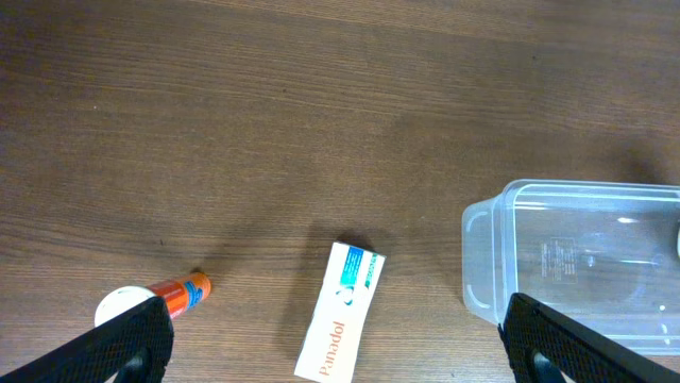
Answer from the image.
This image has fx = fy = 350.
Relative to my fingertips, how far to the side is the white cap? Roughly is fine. 0.12 metres left, approximately.
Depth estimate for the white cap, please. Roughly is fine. It's 0.19 metres away.
